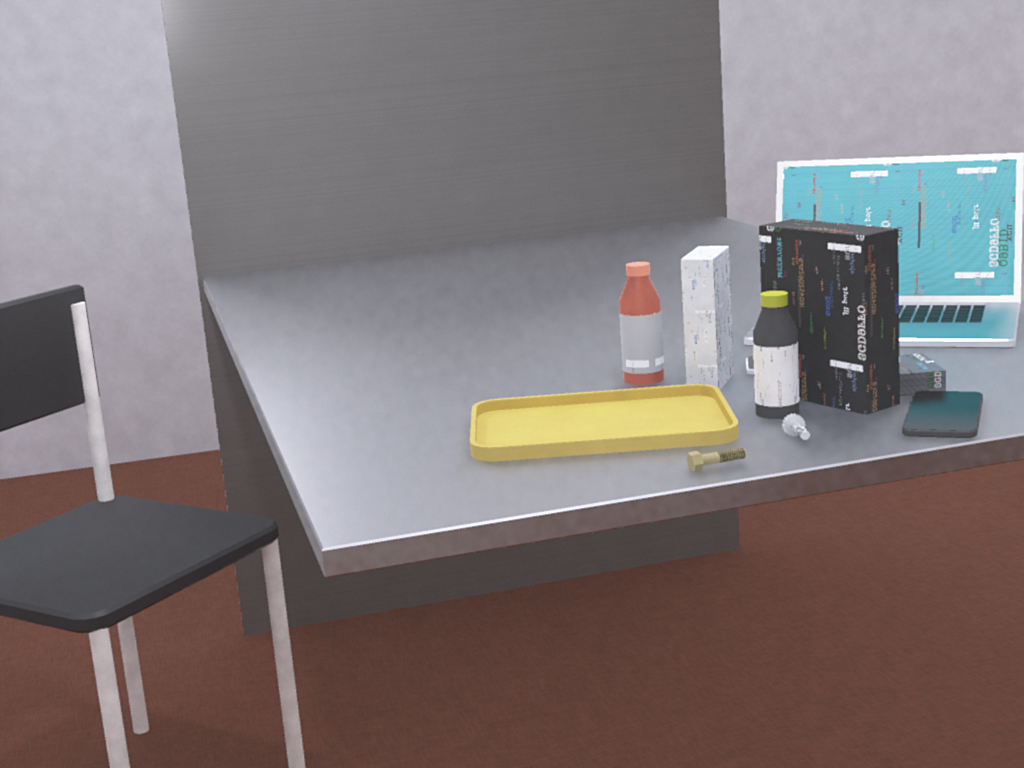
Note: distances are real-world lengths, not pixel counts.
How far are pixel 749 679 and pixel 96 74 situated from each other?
8.672 ft

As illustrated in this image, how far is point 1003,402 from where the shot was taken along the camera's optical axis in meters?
1.660

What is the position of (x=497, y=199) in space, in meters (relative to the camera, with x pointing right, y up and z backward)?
(-0.031, 0.389, -3.066)

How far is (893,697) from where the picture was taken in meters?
2.642

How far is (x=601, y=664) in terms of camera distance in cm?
286.5

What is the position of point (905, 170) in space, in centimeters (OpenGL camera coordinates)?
(58.7, 31.9, -217.2)

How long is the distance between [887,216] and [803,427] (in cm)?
70.0

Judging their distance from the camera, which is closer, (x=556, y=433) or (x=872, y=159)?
(x=556, y=433)

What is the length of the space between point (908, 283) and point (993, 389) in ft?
1.547

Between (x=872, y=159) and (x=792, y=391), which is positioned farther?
(x=872, y=159)

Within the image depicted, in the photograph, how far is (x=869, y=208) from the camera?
2.187 m

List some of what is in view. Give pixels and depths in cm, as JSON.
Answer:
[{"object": "tray", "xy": [601, 422], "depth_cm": 169.3}]

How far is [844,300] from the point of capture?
1643mm

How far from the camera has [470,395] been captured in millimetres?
1870

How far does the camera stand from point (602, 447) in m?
1.585

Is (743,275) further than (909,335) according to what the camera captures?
Yes

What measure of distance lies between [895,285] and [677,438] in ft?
1.023

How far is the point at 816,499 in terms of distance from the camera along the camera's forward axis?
3.694m
